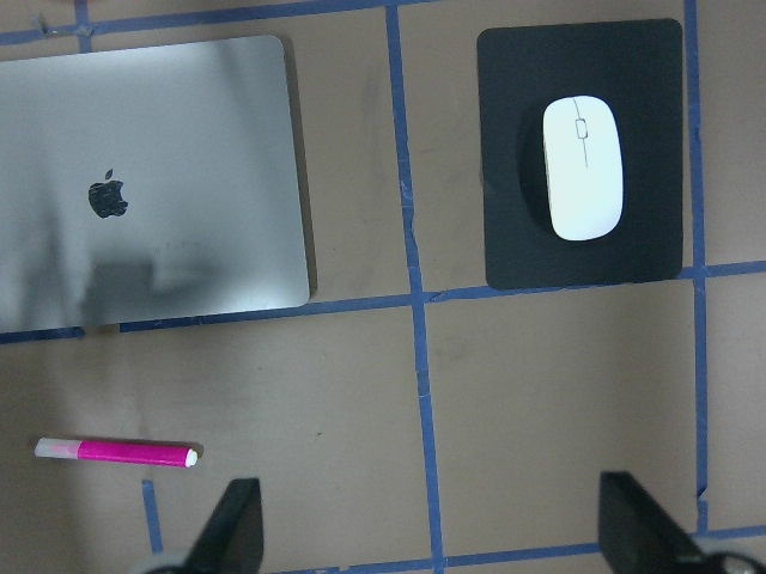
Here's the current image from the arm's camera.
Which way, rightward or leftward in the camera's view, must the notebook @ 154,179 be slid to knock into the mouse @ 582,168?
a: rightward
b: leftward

a

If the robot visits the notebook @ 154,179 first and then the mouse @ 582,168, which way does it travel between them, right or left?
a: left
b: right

b

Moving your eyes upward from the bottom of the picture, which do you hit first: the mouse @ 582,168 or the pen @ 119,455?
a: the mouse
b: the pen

b

